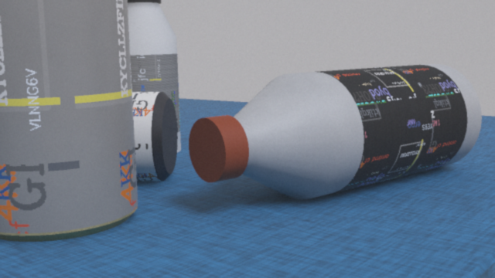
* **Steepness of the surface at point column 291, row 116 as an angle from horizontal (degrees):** 58°
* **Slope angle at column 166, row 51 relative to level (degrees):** 89°
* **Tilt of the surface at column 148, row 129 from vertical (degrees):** 17°
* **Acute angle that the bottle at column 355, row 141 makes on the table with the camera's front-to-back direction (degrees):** 52°
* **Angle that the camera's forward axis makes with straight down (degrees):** 81°
